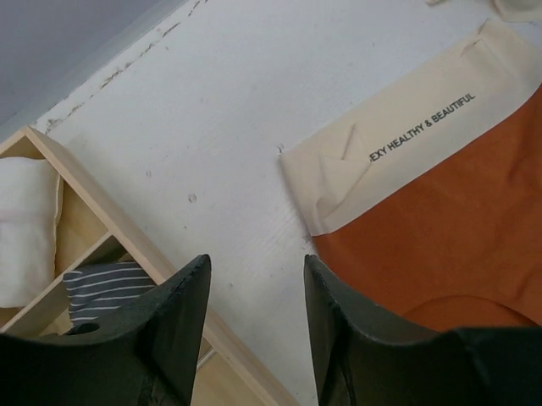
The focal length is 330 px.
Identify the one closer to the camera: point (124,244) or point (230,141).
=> point (124,244)
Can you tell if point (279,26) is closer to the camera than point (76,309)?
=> no
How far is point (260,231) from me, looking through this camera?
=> 11.1 inches
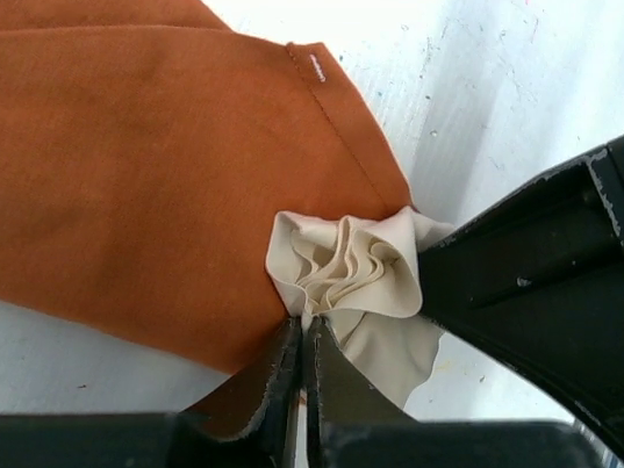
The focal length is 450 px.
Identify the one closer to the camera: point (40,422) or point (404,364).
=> point (40,422)
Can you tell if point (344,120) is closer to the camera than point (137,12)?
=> no
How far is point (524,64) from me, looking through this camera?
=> 8.0 inches
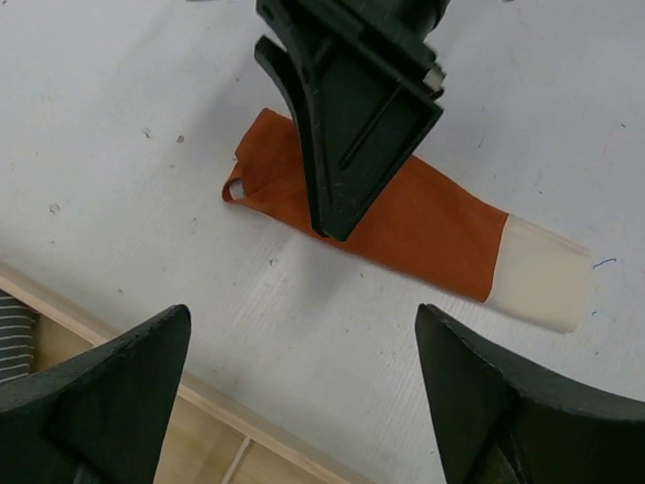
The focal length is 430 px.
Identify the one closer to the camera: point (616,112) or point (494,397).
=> point (494,397)
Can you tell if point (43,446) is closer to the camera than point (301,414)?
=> yes
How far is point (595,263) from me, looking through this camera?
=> 14.1 inches
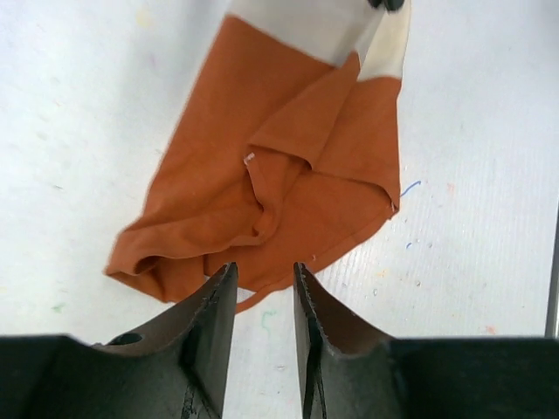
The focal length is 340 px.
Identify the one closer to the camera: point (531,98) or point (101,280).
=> point (101,280)
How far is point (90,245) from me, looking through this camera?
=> 9.6 inches
